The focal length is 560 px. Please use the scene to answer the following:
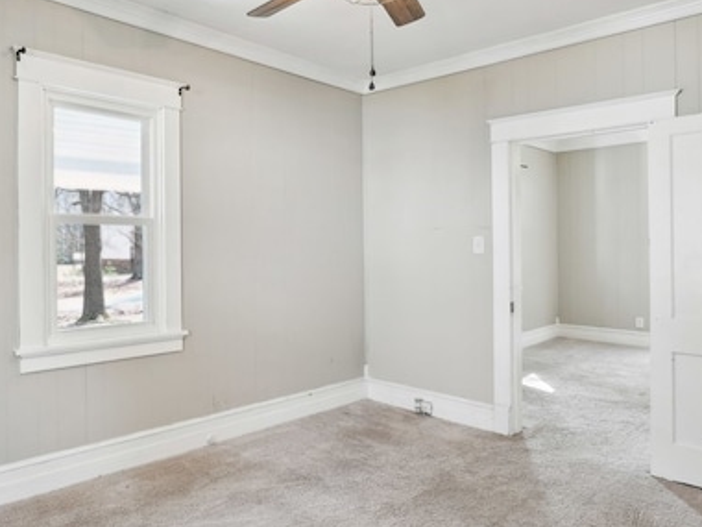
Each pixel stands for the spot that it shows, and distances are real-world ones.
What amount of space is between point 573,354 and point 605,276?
1.45 metres

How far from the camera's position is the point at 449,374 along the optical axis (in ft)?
14.7

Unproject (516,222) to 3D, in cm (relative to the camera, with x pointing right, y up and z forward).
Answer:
(115, 30, 420)

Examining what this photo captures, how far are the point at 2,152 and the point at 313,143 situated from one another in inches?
93.2

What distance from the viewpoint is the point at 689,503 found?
10.5ft

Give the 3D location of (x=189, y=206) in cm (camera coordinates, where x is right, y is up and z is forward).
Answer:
(-106, 38, 352)

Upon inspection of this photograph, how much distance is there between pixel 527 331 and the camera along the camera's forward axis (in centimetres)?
761

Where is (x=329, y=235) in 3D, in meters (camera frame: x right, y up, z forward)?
(-0.20, 0.23, 4.62)

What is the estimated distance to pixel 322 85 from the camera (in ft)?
14.8

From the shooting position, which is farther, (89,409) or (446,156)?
(446,156)

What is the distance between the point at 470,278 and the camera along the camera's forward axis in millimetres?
4357

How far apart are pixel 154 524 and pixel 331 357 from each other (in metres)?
2.22

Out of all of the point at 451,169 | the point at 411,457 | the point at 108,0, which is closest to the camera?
the point at 108,0

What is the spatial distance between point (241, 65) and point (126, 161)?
1.16 meters

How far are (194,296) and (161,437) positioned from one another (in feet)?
2.96

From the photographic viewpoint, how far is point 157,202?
3356 millimetres

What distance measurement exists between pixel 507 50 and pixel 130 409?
3.50m

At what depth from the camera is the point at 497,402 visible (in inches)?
165

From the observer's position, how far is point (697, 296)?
3.40m

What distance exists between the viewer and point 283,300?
421cm

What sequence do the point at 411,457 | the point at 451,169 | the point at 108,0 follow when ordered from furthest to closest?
the point at 451,169, the point at 411,457, the point at 108,0

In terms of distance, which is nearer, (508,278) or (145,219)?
(145,219)

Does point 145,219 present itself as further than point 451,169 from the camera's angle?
No
